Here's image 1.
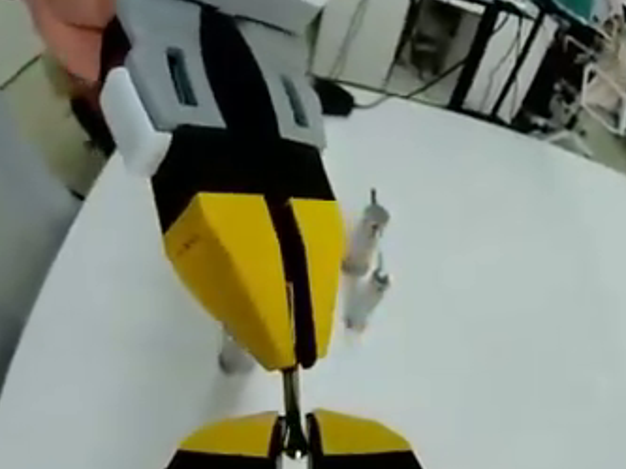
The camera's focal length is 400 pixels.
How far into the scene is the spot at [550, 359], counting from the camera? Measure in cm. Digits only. 30.8
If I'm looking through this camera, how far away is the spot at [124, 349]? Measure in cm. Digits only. 24.6
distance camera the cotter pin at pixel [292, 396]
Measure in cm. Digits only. 10.9
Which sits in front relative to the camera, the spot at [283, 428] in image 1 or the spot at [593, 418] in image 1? spot at [283, 428] in image 1
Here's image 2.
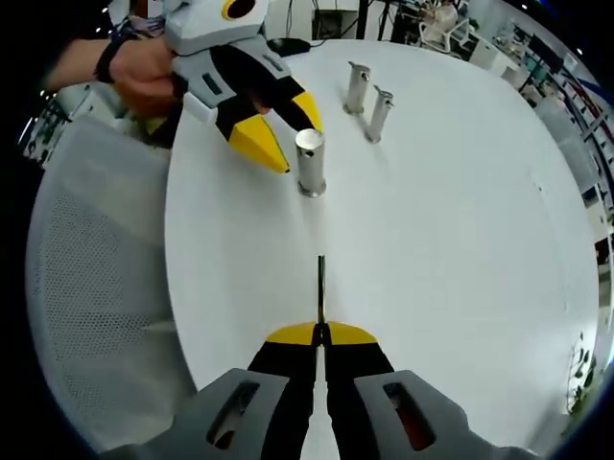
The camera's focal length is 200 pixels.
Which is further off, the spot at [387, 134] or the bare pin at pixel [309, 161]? spot at [387, 134]
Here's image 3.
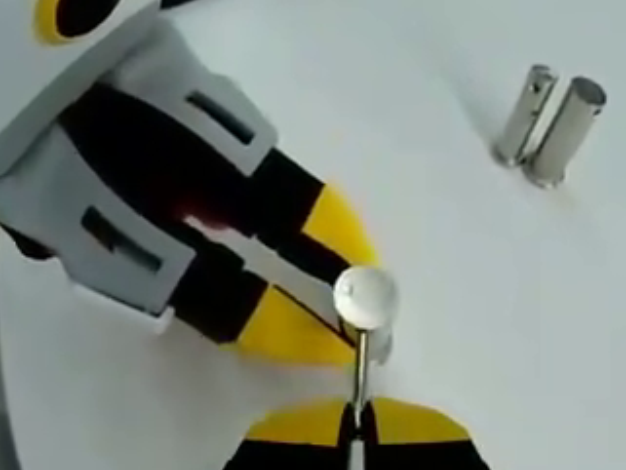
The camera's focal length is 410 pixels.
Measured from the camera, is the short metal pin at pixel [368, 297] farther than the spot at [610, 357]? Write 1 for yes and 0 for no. 0
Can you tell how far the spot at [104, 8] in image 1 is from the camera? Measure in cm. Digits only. 12.9
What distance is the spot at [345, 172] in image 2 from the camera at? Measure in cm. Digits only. 19.0
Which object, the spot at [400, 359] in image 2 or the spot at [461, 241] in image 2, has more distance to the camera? spot at [461, 241] in image 2
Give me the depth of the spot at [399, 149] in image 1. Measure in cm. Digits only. 45.8
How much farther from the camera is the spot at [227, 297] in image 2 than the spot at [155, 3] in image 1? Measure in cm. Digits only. 4.4
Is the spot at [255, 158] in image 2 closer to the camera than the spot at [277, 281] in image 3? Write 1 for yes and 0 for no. 1
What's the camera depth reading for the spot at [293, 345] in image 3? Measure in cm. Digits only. 12.2
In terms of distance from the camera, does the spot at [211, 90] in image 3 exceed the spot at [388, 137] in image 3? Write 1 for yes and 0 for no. 0
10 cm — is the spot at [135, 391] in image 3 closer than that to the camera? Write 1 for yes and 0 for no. 0
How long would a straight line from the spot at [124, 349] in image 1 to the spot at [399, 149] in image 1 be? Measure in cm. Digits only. 36.3
